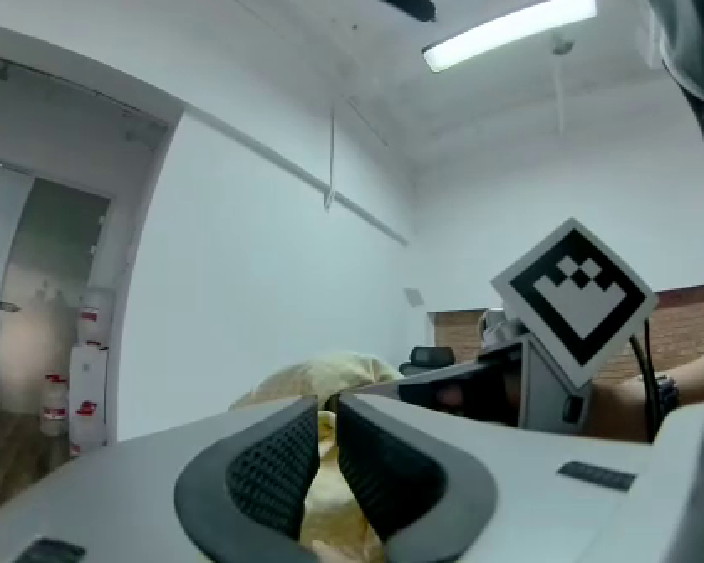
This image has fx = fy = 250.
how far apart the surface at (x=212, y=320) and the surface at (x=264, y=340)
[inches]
11.5
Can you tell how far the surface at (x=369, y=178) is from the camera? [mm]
2116
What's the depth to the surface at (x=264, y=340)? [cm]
120.3
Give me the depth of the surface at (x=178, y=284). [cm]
90.1
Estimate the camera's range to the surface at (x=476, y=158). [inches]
97.7
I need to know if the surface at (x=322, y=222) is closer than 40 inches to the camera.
No.
